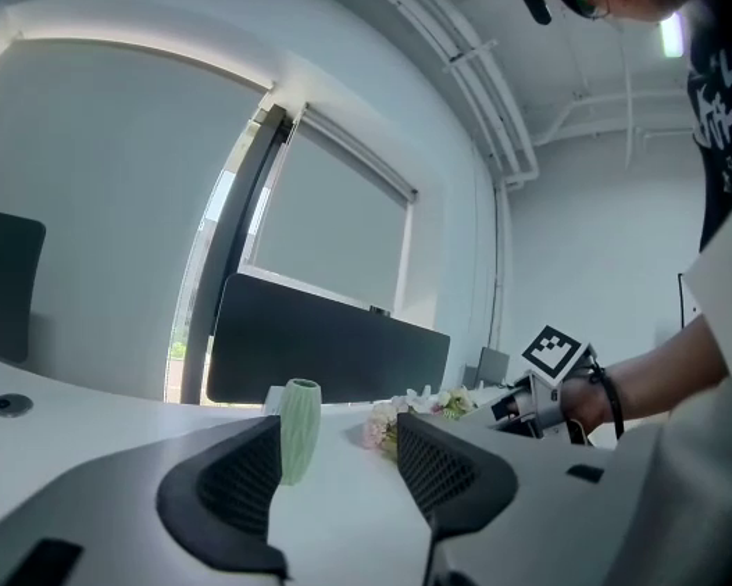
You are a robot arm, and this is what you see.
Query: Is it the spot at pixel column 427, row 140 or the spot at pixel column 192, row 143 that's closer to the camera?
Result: The spot at pixel column 192, row 143
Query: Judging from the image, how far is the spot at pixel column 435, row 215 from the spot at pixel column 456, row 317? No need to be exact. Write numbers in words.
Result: Fifty-two centimetres
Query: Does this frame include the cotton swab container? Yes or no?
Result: No
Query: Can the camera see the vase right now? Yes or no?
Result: Yes
